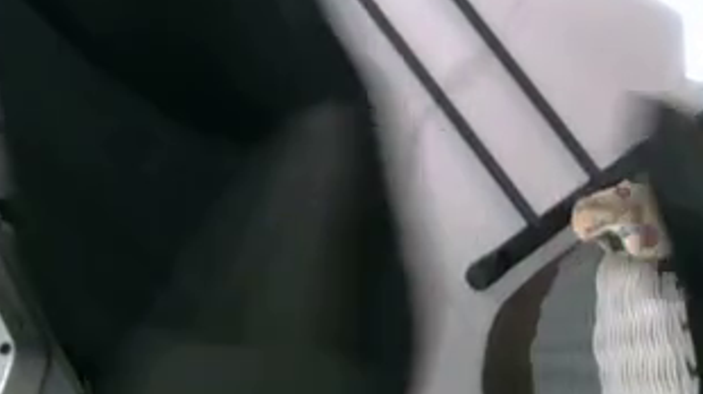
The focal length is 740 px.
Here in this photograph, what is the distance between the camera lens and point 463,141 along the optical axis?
112.7cm

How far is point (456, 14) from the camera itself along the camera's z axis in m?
1.19

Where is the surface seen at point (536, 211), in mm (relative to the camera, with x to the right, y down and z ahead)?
(285, 23, 1113)

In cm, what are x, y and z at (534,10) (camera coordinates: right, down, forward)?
(31.5, -32.3, 122.3)

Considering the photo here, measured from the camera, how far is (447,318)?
1.05 m

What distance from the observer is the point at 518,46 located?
119.7 centimetres

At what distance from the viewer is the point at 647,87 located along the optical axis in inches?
47.96

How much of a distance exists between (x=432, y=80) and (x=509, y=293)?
351mm

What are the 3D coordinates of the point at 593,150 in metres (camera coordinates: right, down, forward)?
(0.395, -0.076, 1.165)

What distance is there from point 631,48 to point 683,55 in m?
0.11

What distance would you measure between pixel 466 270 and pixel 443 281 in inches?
1.52

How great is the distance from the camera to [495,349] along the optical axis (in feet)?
3.24

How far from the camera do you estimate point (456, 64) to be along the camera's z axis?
3.824ft

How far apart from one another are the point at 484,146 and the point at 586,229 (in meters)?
0.44

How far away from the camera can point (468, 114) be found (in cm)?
114.3

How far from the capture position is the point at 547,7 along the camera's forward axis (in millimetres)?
1229
